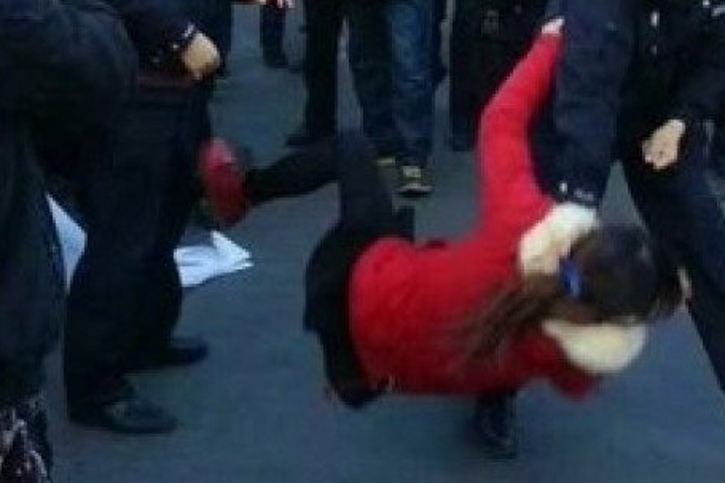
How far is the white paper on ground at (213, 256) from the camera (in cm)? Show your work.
Opposite edges: (179, 276), (249, 252)
True span ≈ 26.9 cm
Span in pixels = √((249 - 179)² + (276 - 252)²) = 74 px
Focal length ≈ 1880 px
Depth = focal length · true span / span in pixels = 1880 · 26.9 / 74 = 683.4 cm
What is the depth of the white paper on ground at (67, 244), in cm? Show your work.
Opposite edges: (50, 199), (67, 290)
True span ≈ 22.7 cm
Span in pixels = √((67 - 50)² + (290 - 199)²) = 93 px
Depth = focal length · true span / span in pixels = 1880 · 22.7 / 93 = 458.9 cm
